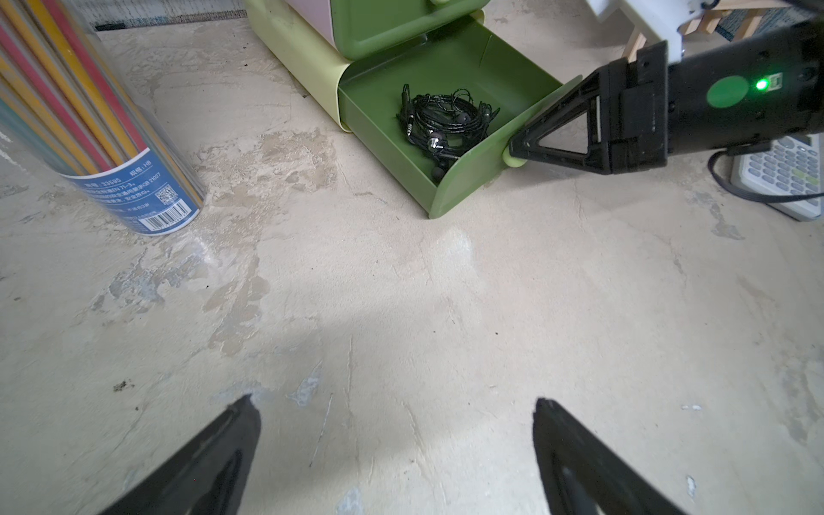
**Question:** Does the pencil tube at (x=67, y=138) lie on the left-hand or right-hand side of the gripper?
**Answer:** left

**Question:** The green drawer at (x=459, y=56), left of the hand or right of it?
**Answer:** right

**Question:** What's the approach-axis offset to the pencil tube at (x=67, y=138) from the fingertips in millimetres?
**Answer:** about 108 millimeters

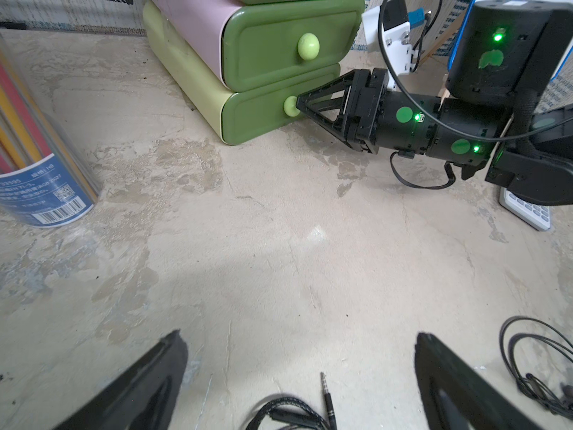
**Question:** Does the bottom drawer at (x=241, y=115) lie on the left-hand or right-hand side of the gripper?
**Answer:** left

**Question:** The green drawer at (x=265, y=30), left of the hand or right of it?
**Answer:** left

**Question:** What's the approach-axis offset to the bottom drawer at (x=241, y=115) from the fingertips in millimetres?
**Answer:** about 226 millimeters

